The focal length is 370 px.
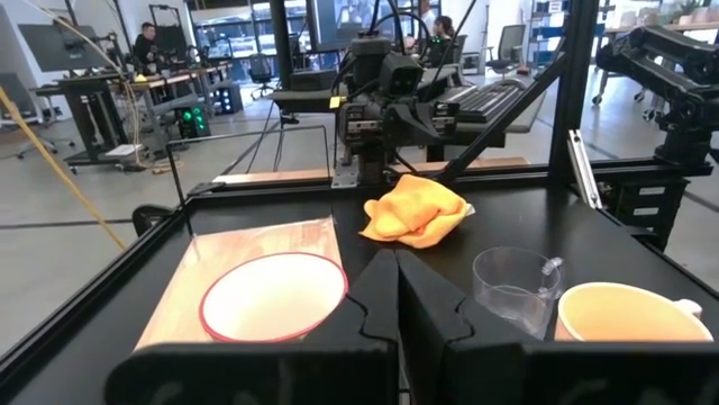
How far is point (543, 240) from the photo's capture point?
1.671 feet

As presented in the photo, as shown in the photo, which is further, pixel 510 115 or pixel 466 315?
pixel 510 115

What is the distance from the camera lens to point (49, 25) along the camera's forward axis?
3.33m

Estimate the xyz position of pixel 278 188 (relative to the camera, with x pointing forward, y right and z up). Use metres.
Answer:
(0.749, -0.174, 0.036)

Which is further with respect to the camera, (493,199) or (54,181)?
(54,181)

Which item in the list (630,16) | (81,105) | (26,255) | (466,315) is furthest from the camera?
(630,16)

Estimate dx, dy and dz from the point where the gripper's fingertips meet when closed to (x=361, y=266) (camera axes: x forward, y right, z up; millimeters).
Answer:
(383, -12, -62)

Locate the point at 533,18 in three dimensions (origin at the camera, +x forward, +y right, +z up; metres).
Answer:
(4.749, 2.250, 2.469)

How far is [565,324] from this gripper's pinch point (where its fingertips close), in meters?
0.20

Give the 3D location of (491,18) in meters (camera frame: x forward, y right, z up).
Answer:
(4.666, 1.669, 2.422)

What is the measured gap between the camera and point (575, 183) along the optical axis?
2.154 ft

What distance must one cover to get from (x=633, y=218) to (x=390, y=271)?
2.662 ft

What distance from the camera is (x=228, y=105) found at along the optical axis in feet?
17.17

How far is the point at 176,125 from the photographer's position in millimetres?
4610

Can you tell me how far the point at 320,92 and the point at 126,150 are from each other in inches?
151.67

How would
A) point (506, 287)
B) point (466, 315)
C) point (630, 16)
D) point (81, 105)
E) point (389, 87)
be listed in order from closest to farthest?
point (466, 315) → point (506, 287) → point (389, 87) → point (81, 105) → point (630, 16)

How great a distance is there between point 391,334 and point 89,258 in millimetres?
2949

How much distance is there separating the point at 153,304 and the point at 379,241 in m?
0.31

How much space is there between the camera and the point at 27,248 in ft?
8.46

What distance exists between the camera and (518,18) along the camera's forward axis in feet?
15.44

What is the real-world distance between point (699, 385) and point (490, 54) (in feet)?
17.94

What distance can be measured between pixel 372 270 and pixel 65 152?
5.48 meters

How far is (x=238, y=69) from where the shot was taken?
516.6 cm

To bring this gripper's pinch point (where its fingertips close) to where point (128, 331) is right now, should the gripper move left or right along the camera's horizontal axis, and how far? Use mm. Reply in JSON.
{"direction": "left", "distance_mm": 274}

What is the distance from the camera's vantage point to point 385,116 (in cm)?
48.8

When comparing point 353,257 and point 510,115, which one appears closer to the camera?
point 353,257

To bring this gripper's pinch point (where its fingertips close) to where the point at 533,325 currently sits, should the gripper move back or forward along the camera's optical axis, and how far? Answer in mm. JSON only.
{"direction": "forward", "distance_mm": 204}
